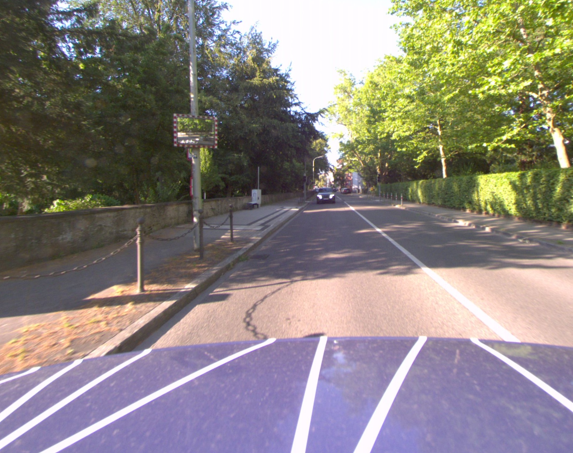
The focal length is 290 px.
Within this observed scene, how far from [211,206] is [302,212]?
25.4 ft

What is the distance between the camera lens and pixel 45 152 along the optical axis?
7343mm

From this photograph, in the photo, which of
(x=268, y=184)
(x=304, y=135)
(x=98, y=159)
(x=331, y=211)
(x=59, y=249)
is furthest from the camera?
(x=268, y=184)

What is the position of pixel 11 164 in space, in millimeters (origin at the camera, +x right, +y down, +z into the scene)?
(-6271, -1480, 7452)

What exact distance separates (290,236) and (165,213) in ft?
14.2

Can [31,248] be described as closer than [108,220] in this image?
Yes

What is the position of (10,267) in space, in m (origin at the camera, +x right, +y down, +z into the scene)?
(-4.82, 0.66, 5.95)

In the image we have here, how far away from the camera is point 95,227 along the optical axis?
7.75 meters

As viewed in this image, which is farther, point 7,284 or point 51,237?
point 51,237

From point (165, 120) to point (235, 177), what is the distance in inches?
447

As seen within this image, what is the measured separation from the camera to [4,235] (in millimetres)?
5759

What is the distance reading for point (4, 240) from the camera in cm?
579

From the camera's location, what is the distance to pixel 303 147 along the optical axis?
107 ft

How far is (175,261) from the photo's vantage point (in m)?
7.07

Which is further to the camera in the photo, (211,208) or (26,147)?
(211,208)

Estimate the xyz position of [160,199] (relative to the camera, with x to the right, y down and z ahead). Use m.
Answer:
(-7.12, -1.64, 17.67)

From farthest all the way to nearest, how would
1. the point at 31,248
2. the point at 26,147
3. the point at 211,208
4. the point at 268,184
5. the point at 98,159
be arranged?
the point at 268,184, the point at 211,208, the point at 98,159, the point at 26,147, the point at 31,248

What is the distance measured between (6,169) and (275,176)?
3129cm

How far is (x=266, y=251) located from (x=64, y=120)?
5.46 m

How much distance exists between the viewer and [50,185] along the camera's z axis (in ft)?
26.2

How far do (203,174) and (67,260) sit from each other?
1373cm

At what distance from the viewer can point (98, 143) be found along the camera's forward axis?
28.5 ft

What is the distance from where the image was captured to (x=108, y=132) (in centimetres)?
1010
